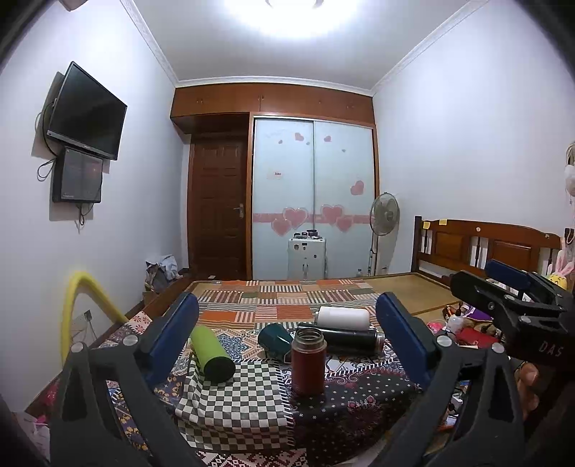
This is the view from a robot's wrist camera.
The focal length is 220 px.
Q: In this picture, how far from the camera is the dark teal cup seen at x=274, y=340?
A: It's about 0.436 metres away.
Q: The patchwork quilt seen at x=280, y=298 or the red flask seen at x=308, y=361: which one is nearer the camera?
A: The red flask is closer to the camera.
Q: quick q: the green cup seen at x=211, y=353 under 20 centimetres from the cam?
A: No
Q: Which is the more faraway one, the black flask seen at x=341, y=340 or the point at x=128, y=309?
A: I'd go with the point at x=128, y=309.
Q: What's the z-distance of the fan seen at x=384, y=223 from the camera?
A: Its depth is about 2.017 metres.
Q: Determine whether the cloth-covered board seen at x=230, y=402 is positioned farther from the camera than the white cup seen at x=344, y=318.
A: No
